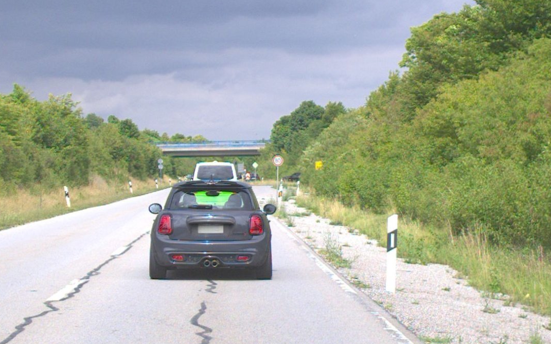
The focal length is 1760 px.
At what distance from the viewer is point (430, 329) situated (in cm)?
1785

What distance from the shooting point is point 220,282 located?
24210mm

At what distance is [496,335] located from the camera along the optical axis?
18022 millimetres

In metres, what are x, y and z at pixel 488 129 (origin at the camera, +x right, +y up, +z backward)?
(5.29, 1.05, -43.89)

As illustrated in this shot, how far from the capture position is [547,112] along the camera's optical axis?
4331cm

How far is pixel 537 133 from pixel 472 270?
243 inches

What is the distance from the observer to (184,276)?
83.8 feet

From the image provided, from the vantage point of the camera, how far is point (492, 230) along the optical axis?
109 feet

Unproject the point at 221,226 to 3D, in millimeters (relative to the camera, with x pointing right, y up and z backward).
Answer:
(-730, -735, -23861)

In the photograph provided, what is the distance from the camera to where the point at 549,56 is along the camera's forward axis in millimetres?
49241

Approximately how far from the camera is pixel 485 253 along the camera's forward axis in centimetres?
3261

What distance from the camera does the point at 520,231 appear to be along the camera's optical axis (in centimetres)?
3299

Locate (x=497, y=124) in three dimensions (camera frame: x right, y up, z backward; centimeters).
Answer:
(555, 117, -4425)
